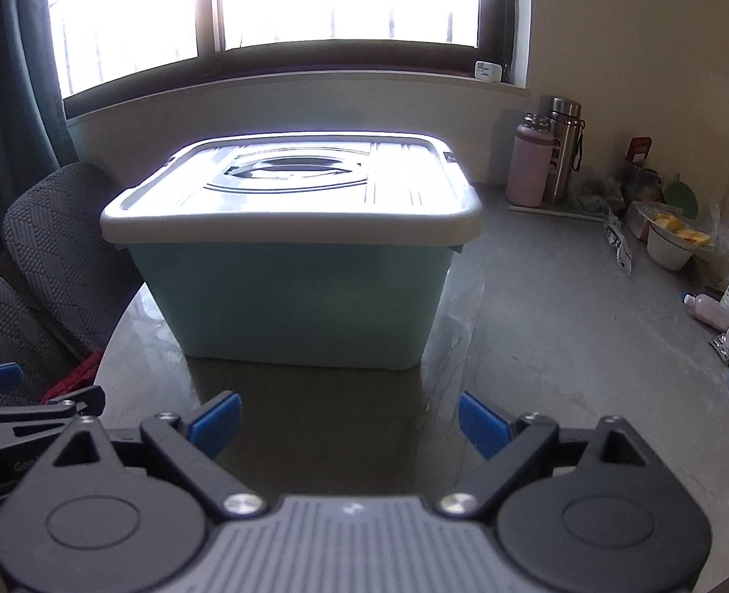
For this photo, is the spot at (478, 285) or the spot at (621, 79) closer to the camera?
The spot at (478, 285), I think.
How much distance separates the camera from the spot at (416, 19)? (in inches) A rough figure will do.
Its depth is about 29 in.
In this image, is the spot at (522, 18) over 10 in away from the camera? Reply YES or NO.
YES
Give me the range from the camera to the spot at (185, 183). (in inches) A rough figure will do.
The depth is 12 in.
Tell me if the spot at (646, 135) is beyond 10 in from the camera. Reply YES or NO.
YES
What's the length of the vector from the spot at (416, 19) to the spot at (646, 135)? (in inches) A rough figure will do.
It's about 26 in.
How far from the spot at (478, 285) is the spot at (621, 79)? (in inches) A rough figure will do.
About 27 in apart.
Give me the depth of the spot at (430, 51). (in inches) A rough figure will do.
Maybe 29 in.
